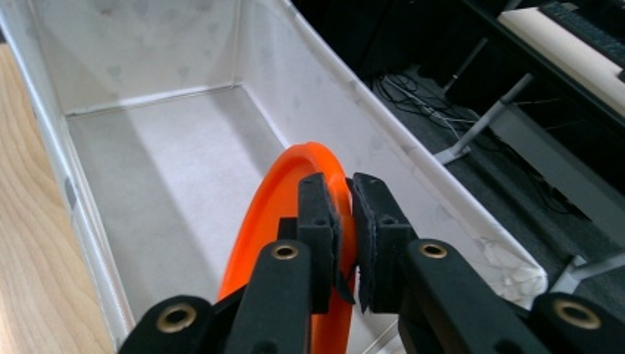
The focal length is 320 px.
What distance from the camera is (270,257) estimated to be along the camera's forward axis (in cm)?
7.0

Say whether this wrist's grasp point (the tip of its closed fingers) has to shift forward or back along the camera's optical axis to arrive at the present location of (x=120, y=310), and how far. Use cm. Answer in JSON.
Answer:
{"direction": "forward", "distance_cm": 4.2}

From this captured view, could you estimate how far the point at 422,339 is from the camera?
6.8 centimetres

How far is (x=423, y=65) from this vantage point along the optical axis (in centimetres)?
202.5

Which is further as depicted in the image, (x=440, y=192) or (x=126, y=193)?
(x=126, y=193)

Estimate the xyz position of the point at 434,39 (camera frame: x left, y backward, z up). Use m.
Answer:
(-0.725, -1.894, 0.817)

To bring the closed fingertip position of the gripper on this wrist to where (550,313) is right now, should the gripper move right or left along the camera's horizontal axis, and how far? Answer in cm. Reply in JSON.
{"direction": "right", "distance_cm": 3.3}

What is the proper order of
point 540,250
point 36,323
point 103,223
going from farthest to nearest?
1. point 540,250
2. point 103,223
3. point 36,323

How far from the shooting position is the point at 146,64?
43.1 cm

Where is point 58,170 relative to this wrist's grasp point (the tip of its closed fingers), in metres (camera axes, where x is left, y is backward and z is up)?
(0.161, -0.078, 0.010)

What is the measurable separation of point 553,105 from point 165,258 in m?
1.74

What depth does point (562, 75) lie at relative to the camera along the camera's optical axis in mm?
805

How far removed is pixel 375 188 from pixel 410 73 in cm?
217.3

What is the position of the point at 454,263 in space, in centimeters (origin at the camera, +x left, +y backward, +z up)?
(-3.0, -6.7, -1.8)

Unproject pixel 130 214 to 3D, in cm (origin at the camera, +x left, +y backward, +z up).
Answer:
(21.4, -37.6, -4.5)

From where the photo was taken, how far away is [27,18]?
12.39 inches

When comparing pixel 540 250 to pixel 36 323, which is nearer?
pixel 36 323

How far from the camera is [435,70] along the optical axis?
197.7cm

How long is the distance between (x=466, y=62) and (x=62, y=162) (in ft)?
6.60

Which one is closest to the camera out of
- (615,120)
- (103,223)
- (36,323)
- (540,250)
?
(36,323)

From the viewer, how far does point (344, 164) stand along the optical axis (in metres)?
0.41

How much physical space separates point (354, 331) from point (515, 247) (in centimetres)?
20.1

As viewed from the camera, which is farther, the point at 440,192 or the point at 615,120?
the point at 615,120

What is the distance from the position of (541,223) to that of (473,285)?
1964mm

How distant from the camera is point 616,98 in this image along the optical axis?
0.83 metres

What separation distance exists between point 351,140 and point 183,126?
0.25m

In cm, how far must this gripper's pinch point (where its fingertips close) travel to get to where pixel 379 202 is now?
2.5
